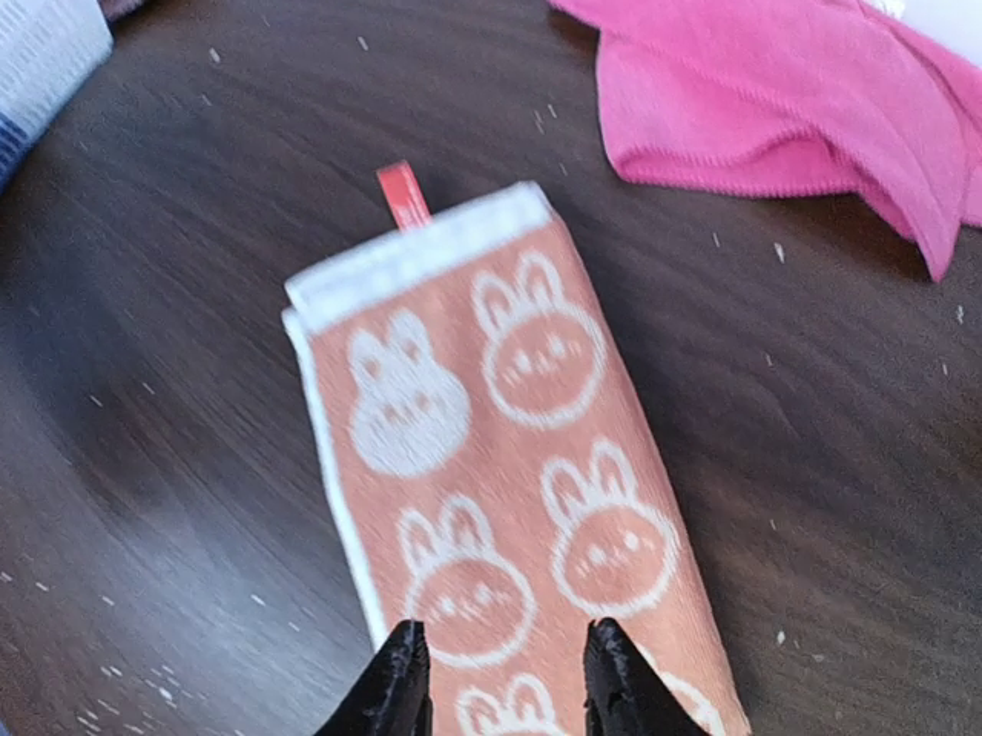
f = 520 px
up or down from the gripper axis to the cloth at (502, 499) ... Down.
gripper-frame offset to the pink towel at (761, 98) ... Right 123 mm, up 121 mm, forward 176 mm.
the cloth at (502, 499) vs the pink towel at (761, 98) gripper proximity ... The cloth.
